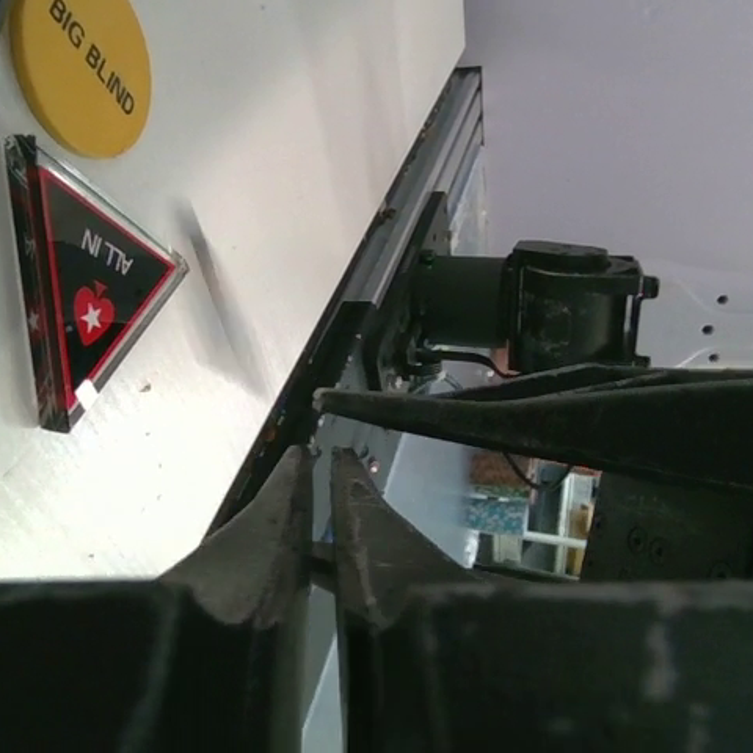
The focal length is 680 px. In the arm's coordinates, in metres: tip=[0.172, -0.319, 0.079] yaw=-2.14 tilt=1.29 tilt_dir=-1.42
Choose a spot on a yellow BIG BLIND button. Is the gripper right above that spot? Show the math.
Yellow BIG BLIND button: pixel (77, 38)
Where the gripper would land: (321, 459)
Error right in the image: about 0.012 m (as if seen from straight overhead; perspective puts the point's pixel left of the landing spot)
Error up in the image: about 0.097 m
Image right, in the arm's axes = (cos(yaw), sin(yaw)) = (cos(-2.14), sin(-2.14)) = (-0.539, -0.842)
Image up, in the arm's axes = (-sin(yaw), cos(yaw)) = (0.842, -0.539)
Move = error right * image right + error up * image up = 0.012 * (-0.539, -0.842) + 0.097 * (0.842, -0.539) = (0.075, -0.062) m
Target = tip + move = (0.172, -0.319) + (0.075, -0.062) = (0.247, -0.381) m
Distance to move = sqrt(0.075^2 + (-0.062)^2) = 0.097 m
Lined up (within 0.02 m)? 0.097 >= 0.02, so no
